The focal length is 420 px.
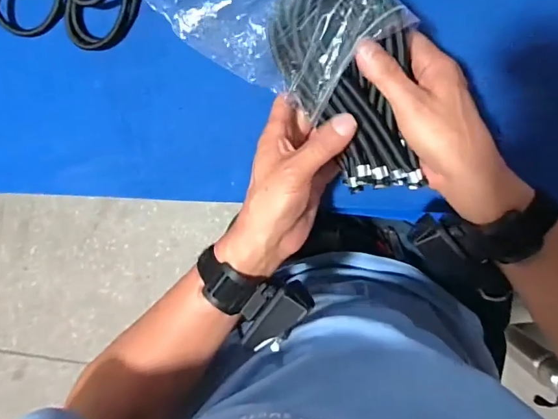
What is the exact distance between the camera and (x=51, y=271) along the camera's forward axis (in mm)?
1229

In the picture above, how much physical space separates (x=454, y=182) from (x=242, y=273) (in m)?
0.180

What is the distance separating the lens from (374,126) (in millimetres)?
335

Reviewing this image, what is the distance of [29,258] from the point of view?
123.4 centimetres

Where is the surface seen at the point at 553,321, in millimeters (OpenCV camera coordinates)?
(209, 83, 342)

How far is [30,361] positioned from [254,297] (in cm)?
127.8

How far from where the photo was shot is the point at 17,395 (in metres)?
1.381

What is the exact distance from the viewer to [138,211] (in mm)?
1194

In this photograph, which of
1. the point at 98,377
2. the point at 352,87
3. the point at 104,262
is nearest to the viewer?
the point at 352,87

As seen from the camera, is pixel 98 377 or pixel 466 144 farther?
pixel 98 377

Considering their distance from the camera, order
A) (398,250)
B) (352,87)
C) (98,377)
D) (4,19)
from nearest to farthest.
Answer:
1. (352,87)
2. (98,377)
3. (4,19)
4. (398,250)

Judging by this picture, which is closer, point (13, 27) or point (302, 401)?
point (302, 401)

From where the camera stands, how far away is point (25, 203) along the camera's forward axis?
1247 millimetres

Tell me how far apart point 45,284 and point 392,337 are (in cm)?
117.6

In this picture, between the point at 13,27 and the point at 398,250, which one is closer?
the point at 13,27

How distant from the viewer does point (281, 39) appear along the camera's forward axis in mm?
339

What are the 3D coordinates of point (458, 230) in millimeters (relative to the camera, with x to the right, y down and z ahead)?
(143, 15, 346)

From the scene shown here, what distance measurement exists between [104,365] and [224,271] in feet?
0.451

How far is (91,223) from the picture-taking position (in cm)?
121.1

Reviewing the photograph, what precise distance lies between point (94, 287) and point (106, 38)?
0.993 m

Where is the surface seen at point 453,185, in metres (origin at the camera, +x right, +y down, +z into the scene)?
(0.130, -0.020, 0.320)

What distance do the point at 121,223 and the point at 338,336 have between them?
38.21 inches

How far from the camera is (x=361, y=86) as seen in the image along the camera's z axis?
333mm
